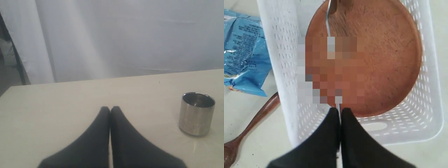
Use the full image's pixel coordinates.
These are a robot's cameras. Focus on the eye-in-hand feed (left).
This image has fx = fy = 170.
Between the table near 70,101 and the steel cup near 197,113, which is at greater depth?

The table.

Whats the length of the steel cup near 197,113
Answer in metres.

0.097 m.

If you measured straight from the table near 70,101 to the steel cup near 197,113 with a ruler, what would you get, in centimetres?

38.0 cm.

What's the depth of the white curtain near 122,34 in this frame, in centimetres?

82.8 cm.

